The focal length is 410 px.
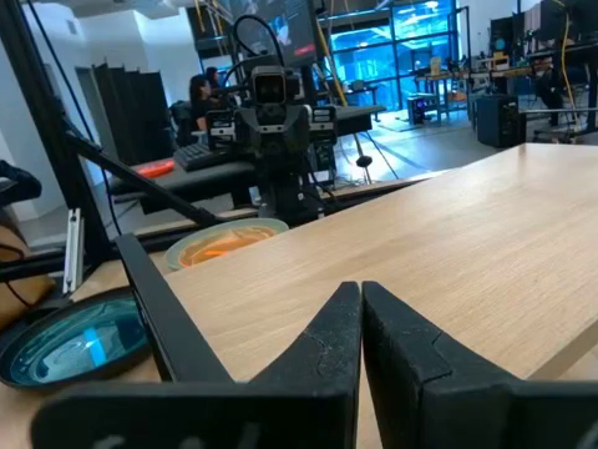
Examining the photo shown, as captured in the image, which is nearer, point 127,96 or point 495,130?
point 495,130

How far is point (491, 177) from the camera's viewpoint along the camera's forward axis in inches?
13.29

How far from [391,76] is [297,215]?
15.503 feet

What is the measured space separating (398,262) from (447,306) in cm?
5.2

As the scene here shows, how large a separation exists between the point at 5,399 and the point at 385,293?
481 mm

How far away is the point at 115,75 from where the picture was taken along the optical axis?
467.8 centimetres

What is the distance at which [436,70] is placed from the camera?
4824mm

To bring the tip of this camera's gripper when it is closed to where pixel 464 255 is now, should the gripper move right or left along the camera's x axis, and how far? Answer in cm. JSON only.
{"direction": "right", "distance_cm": 7.4}

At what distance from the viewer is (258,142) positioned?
21.06 inches

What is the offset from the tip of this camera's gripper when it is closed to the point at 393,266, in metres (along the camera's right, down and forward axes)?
(0.035, 0.004, 0.114)

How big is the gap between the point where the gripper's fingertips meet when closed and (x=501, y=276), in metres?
0.117

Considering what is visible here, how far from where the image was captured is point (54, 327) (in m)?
0.517

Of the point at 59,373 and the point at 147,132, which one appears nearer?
the point at 59,373

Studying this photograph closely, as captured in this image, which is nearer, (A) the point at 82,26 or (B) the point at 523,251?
(B) the point at 523,251

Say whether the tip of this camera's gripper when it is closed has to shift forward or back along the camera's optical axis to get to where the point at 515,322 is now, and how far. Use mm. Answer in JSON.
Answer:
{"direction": "forward", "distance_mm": 50}

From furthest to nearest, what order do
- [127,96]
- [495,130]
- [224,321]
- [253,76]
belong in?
[127,96]
[495,130]
[253,76]
[224,321]

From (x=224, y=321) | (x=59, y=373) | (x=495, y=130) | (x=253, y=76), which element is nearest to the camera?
(x=224, y=321)

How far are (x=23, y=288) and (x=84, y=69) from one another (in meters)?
4.360

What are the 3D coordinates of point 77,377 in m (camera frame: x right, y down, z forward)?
(-0.215, 0.149, 0.405)

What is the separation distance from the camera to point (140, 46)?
197.10 inches

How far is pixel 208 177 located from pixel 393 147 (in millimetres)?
3847

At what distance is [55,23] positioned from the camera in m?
4.776

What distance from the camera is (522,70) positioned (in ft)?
13.849

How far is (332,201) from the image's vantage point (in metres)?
0.808

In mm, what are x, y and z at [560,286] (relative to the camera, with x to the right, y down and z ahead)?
(119, 28, 175)

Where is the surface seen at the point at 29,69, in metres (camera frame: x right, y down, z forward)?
(-0.422, -0.244, 0.660)

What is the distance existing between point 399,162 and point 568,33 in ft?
7.185
